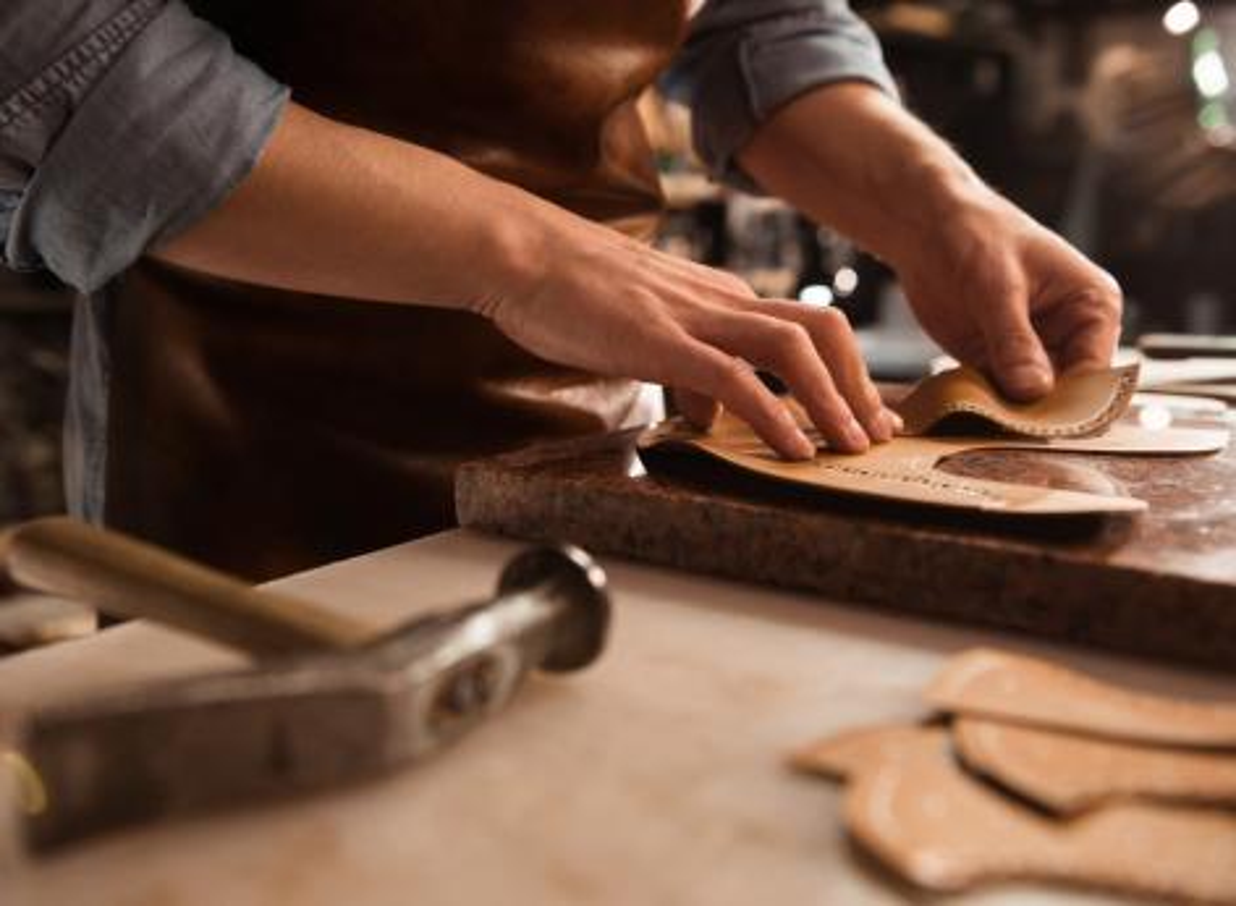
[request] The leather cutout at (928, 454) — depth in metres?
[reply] That's 0.843 m.
